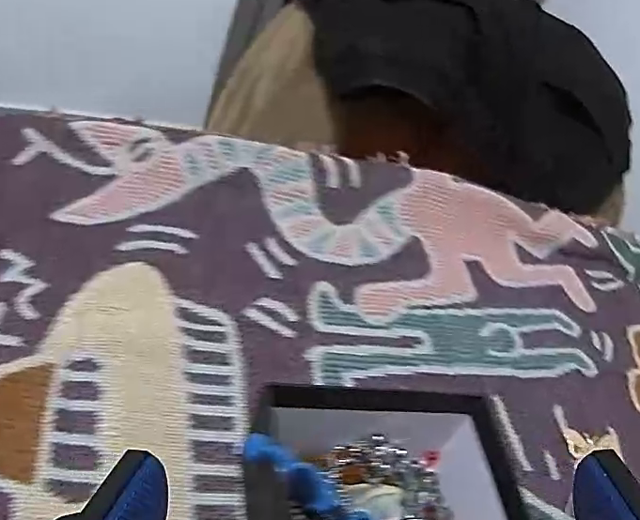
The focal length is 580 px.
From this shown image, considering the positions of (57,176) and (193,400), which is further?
(57,176)

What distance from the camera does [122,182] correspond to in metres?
0.380

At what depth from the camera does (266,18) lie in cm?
154.5

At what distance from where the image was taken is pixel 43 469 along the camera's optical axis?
21.9cm

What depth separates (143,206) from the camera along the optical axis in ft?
1.226

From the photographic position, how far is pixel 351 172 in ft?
1.459

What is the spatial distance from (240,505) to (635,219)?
1.257 meters

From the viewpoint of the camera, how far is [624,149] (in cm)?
67.9

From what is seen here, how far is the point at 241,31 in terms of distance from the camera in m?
1.555

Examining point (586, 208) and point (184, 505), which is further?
point (586, 208)

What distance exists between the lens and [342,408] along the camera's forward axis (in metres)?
0.238

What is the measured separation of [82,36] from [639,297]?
1.548 meters

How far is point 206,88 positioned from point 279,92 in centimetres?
116.6

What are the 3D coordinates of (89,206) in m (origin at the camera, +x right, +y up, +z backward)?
(-0.150, 0.036, -0.356)

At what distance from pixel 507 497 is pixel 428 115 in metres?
0.539

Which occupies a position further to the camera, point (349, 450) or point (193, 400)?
point (193, 400)

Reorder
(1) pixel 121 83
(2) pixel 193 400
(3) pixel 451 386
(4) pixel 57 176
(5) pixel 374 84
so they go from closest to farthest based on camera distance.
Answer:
(2) pixel 193 400
(3) pixel 451 386
(4) pixel 57 176
(5) pixel 374 84
(1) pixel 121 83

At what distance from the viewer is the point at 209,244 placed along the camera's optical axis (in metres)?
0.367

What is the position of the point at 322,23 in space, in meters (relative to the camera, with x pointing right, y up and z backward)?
(0.000, 0.248, -0.573)

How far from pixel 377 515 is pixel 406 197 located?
10.89 inches

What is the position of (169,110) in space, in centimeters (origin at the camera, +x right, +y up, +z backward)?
(-46.4, 46.1, -169.7)

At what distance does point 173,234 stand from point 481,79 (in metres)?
0.449

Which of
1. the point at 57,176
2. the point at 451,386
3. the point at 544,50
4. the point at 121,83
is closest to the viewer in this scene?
the point at 451,386
